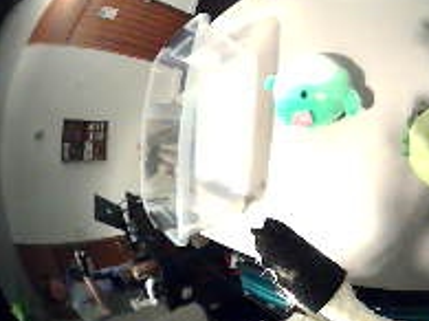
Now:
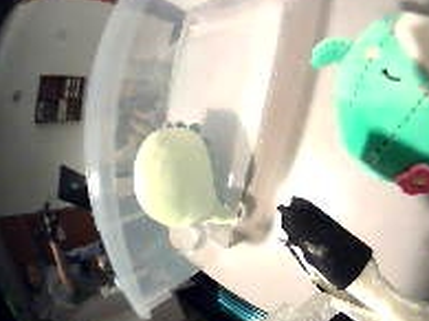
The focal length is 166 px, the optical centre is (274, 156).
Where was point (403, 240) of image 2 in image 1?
[339, 169]
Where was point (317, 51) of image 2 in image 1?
[266, 84]
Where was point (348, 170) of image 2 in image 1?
[298, 137]
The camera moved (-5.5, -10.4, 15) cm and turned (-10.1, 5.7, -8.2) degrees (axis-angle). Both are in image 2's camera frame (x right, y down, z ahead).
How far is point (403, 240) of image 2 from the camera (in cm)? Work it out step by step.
Same point in image 1: (339, 169)
Lens distortion: too large to triangulate
Estimated depth ~ 13.7 cm
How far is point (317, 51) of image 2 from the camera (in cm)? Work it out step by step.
Same point in image 1: (266, 84)
Lens distortion: too large to triangulate
Estimated depth ~ 11.6 cm
